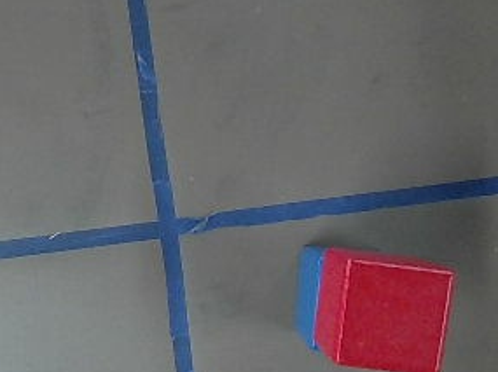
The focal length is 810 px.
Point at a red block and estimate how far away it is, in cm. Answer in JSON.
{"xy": [381, 304], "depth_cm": 36.1}
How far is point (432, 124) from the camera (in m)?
0.45
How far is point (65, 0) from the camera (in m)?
0.44
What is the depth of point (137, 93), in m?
0.45
